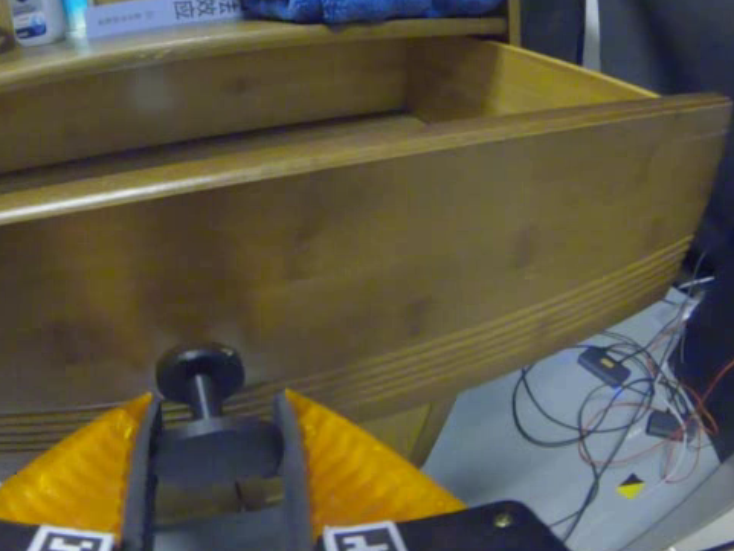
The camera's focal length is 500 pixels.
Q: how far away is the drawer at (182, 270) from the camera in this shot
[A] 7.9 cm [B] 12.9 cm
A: B
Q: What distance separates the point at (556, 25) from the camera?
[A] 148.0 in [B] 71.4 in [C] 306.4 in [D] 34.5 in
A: D
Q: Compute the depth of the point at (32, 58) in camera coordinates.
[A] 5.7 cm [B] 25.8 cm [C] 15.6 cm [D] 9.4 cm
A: B
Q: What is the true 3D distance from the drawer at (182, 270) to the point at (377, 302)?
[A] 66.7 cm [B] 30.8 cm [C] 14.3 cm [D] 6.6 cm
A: D
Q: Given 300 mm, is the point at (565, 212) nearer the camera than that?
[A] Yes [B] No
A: A
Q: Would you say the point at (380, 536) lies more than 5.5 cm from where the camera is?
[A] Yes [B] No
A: A
